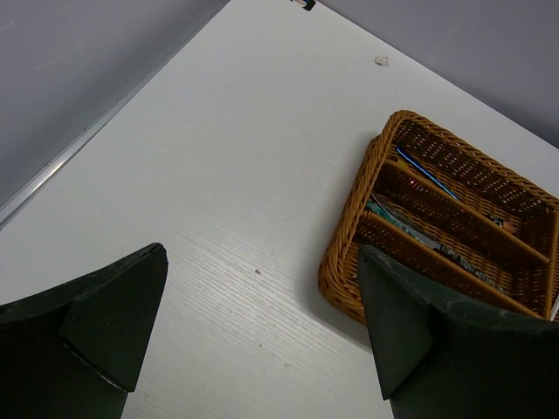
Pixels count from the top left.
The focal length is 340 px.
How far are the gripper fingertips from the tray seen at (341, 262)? approximately 22.8 cm
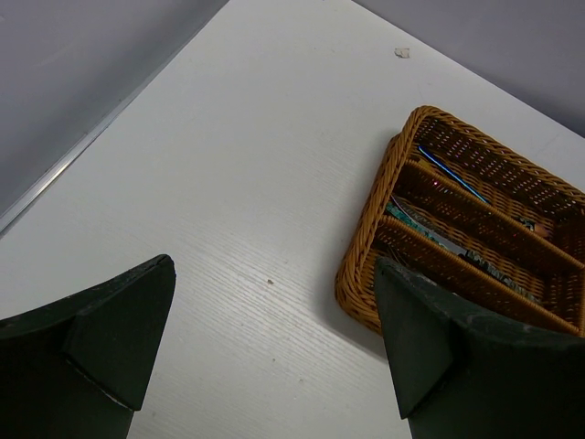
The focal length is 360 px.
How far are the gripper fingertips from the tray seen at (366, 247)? approximately 23.2 cm
